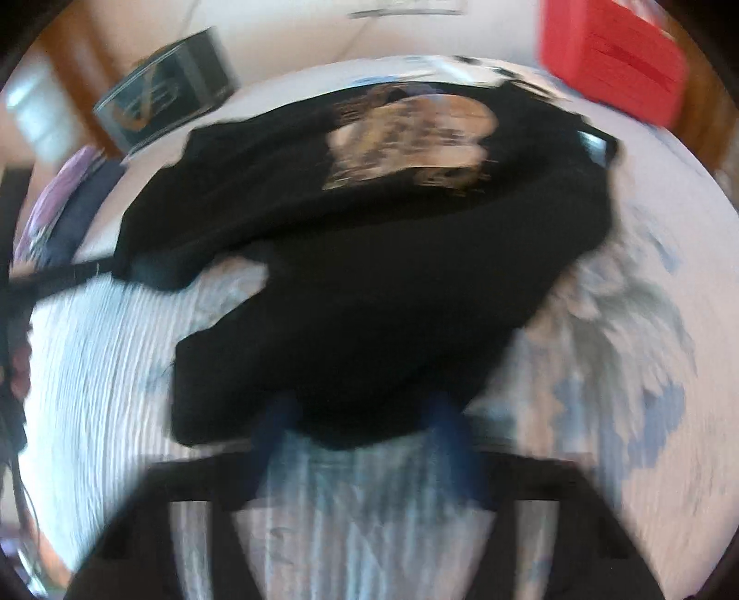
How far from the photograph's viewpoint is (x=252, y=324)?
14.5 centimetres

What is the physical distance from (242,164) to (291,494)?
25.6cm

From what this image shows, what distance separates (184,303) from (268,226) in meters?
0.079

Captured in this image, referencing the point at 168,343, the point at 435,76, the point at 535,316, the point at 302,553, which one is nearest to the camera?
the point at 302,553

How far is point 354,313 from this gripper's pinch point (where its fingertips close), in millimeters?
37

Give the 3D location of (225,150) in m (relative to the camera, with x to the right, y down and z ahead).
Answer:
(-0.140, -0.164, 0.229)

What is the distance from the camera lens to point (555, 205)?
15.4 cm

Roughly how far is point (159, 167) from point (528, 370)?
1.570ft

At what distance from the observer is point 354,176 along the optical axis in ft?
0.603

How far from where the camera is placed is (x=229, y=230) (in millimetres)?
177

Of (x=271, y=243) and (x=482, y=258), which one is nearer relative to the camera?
(x=482, y=258)

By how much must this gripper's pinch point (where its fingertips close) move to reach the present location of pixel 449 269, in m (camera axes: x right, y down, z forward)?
(0.042, -0.059, 0.011)

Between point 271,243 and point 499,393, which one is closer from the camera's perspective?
point 499,393

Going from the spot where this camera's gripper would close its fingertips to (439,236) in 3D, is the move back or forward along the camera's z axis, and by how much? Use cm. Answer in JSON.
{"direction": "forward", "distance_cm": 2.2}

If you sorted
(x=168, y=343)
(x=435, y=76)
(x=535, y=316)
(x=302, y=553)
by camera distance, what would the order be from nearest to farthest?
(x=302, y=553) → (x=535, y=316) → (x=168, y=343) → (x=435, y=76)

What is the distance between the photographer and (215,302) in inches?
6.50

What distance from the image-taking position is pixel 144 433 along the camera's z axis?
13.2cm

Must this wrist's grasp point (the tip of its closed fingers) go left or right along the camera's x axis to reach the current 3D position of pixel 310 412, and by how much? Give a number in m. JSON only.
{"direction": "left", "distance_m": 0.025}

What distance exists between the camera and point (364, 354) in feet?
0.417

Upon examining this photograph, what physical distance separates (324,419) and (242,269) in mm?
110

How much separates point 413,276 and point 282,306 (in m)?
0.070

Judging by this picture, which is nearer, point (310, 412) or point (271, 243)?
point (310, 412)

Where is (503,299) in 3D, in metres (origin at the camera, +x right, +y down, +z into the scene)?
(0.069, -0.007, 0.130)

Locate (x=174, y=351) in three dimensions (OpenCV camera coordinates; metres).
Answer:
(-0.122, 0.025, 0.153)

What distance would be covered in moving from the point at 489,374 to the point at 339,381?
72 mm

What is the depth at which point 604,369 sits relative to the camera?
11.3 cm

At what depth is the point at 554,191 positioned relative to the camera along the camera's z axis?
0.160m
